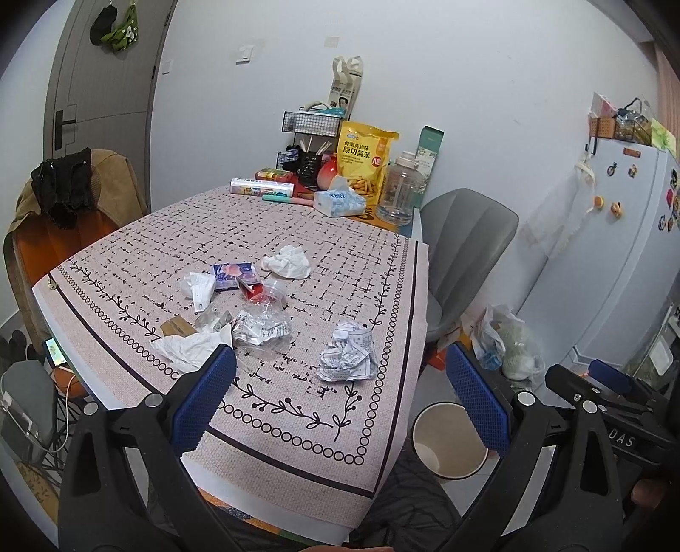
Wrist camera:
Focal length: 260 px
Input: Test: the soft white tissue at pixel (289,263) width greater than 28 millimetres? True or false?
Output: true
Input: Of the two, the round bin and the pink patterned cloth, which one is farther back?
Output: I'd go with the round bin.
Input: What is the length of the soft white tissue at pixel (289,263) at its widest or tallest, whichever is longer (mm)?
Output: Maybe 83 millimetres.
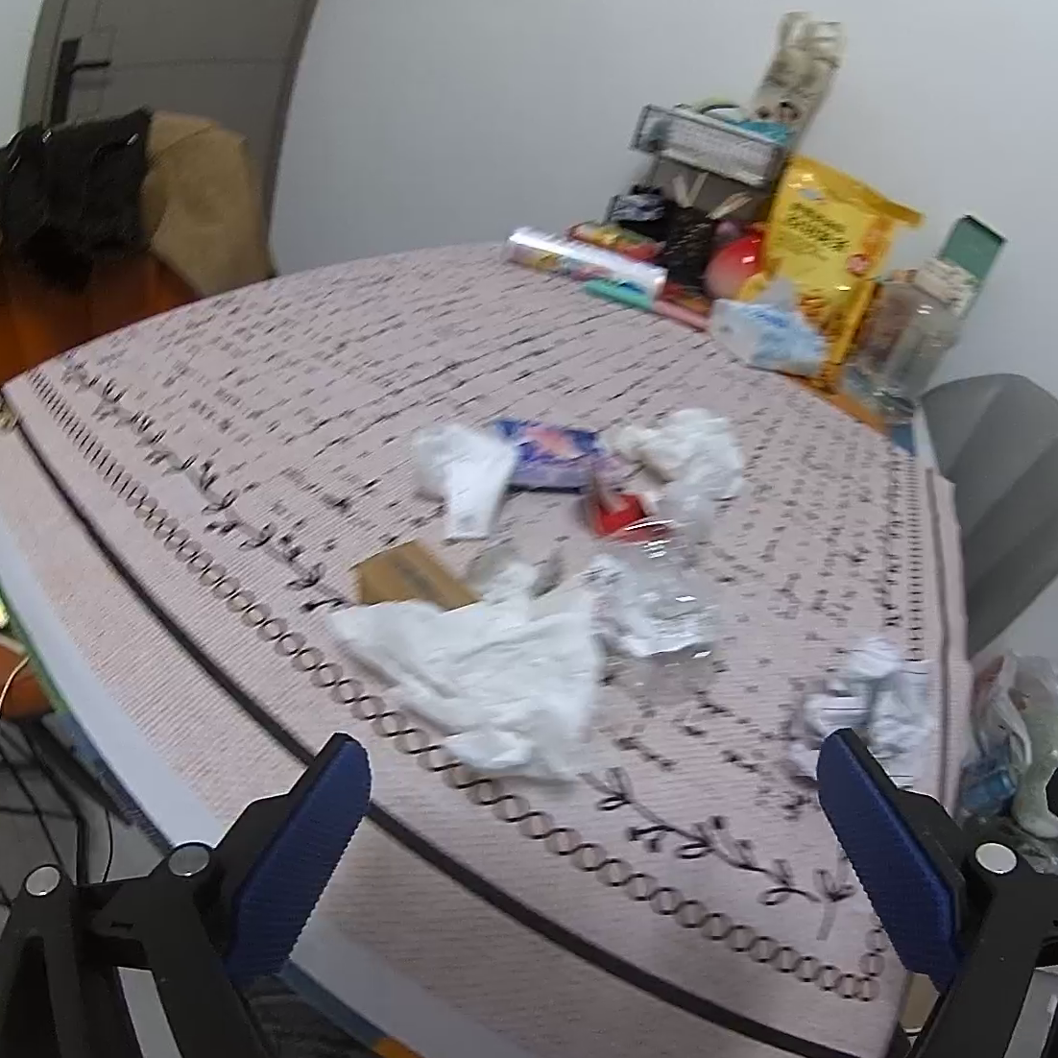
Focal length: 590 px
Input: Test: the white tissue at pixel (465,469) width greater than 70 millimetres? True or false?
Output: false
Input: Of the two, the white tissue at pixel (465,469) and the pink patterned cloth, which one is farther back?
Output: I'd go with the white tissue.
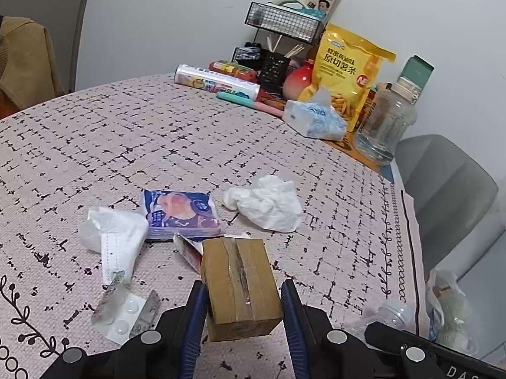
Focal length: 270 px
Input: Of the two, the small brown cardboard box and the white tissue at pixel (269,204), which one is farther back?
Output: I'd go with the white tissue.
